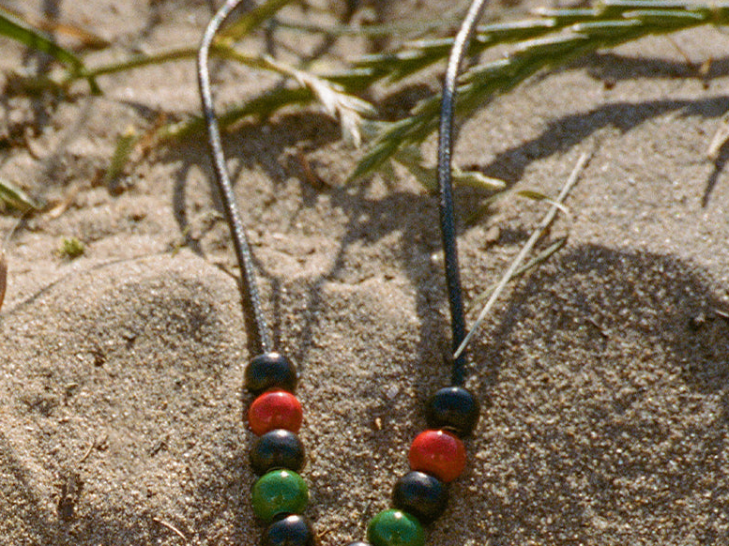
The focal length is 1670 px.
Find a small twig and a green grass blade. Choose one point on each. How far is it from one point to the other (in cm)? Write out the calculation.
Small twig: pixel (526, 249), depth ≈ 30.4 cm
Green grass blade: pixel (529, 68), depth ≈ 32.3 cm
Gap across the image ≈ 3.8 cm
Depth gap = 32.3 - 30.4 = 1.9 cm
Total distance = √(gap across the image² + depth gap²) = √(3.8² + 1.9²) = 4.2 cm
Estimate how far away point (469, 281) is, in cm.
30.9
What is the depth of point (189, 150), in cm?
34.0
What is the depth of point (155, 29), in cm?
36.9
